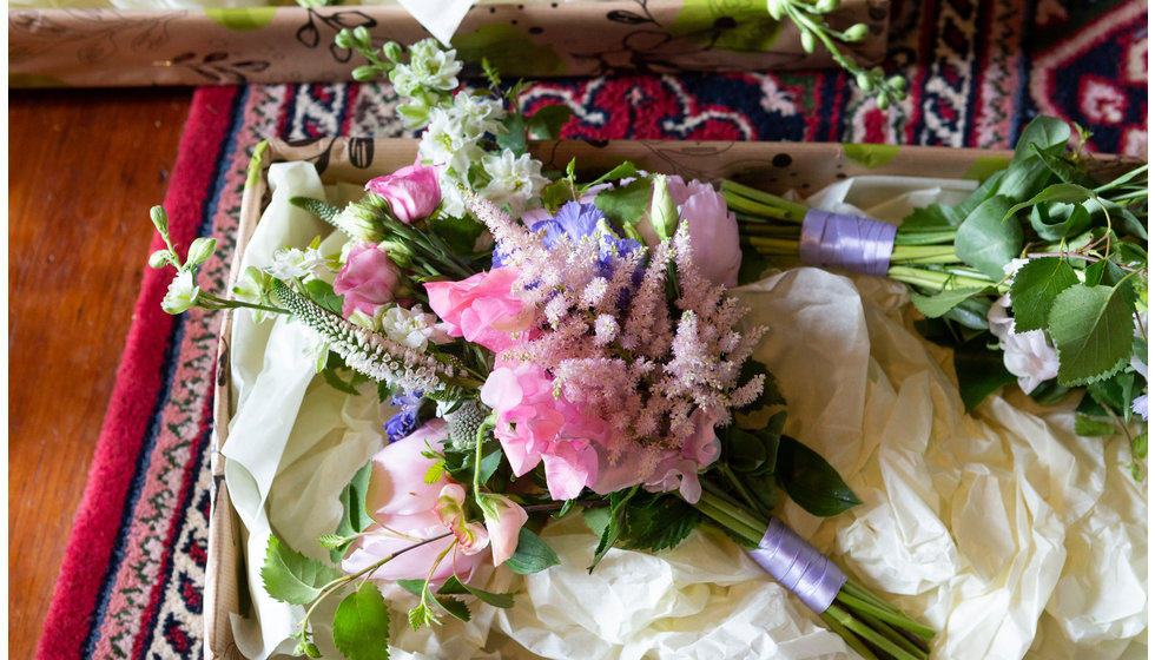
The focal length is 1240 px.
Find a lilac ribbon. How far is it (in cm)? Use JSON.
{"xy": [798, 566], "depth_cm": 66.6}
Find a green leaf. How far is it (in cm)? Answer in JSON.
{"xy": [1091, 331], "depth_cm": 58.7}
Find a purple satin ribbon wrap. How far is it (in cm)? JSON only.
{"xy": [846, 242], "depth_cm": 73.5}
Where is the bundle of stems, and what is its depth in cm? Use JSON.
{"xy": [905, 258], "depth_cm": 73.0}
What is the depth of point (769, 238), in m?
0.759
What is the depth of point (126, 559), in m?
0.802
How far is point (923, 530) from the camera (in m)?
0.672
